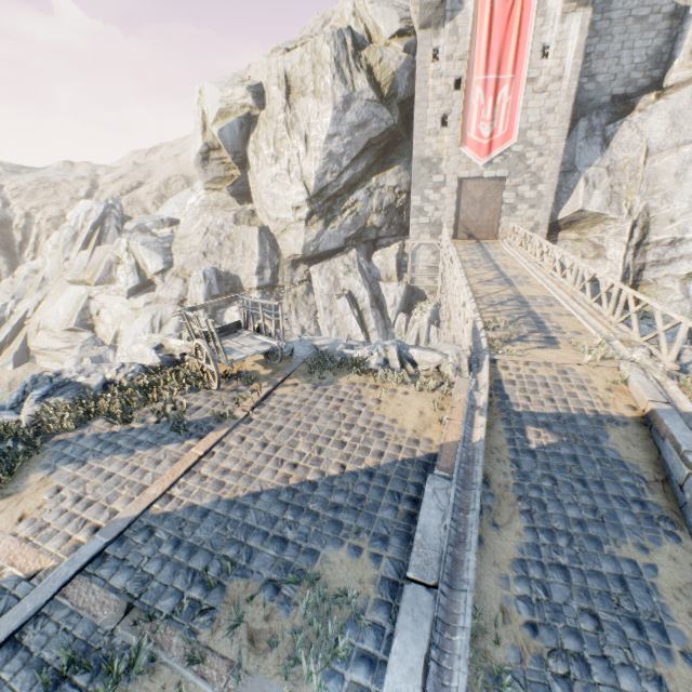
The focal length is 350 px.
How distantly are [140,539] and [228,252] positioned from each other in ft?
87.7

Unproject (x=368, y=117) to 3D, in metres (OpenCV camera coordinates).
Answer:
(1.49, -15.34, 23.20)

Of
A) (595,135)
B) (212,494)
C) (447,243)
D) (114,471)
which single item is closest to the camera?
(212,494)

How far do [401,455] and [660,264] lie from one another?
23258mm

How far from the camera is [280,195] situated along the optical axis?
85.7 feet

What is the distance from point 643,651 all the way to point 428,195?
24119 millimetres

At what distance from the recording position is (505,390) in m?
7.78

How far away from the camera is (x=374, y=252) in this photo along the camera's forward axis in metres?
27.5

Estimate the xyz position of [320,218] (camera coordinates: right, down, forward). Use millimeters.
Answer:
(-1881, -9403, 25609)

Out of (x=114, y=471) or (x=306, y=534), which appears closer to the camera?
(x=306, y=534)

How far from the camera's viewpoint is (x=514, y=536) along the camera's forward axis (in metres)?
5.26

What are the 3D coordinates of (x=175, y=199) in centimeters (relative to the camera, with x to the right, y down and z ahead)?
(-1990, -1712, 4044)

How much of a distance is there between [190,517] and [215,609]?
1401mm

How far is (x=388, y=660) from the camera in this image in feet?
10.8

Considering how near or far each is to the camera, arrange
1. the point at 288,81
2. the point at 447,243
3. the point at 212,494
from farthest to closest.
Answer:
the point at 288,81
the point at 447,243
the point at 212,494

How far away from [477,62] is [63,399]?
1006 inches

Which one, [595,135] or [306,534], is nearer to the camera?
[306,534]

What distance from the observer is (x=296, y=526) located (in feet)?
15.5

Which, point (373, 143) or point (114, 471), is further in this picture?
point (373, 143)

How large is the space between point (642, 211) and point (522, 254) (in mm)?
8310

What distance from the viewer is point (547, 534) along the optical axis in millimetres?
5246

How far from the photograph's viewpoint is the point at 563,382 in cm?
787

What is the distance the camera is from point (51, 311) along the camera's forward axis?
28.7 metres
